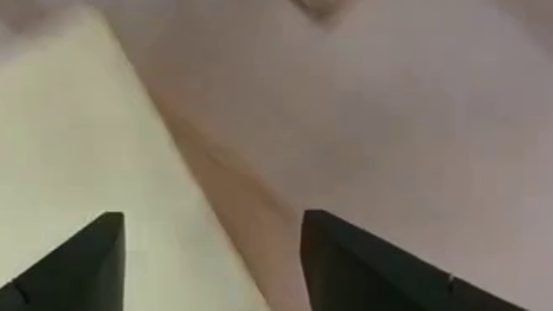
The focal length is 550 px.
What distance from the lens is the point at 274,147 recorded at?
0.394 feet

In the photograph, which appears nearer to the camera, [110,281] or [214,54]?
[110,281]

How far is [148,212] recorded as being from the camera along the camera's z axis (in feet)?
0.376

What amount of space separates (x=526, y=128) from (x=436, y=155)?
0.018 metres

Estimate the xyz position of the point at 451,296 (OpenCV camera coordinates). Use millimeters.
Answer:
(22, 18, 77)

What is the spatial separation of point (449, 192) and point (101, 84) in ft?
0.251

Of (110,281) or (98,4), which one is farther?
(98,4)

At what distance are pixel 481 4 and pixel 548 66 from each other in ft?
0.060

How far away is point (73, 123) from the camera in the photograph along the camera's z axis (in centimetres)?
10.9

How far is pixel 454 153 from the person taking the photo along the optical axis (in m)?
0.123

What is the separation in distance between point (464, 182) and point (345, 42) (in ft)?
0.127

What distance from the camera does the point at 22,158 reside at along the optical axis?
11.1 centimetres

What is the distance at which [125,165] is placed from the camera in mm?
110

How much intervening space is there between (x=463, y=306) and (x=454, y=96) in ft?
0.184

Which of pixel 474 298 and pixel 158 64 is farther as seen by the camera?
pixel 158 64

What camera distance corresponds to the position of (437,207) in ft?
0.411

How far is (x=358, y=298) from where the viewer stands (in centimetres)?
8.7

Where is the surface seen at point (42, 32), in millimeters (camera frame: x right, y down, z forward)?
(-50, -26, 110)

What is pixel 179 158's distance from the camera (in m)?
0.113

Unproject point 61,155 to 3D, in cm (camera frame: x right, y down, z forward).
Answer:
(-4.5, 0.0, 11.0)

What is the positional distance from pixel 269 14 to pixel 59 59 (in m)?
0.044
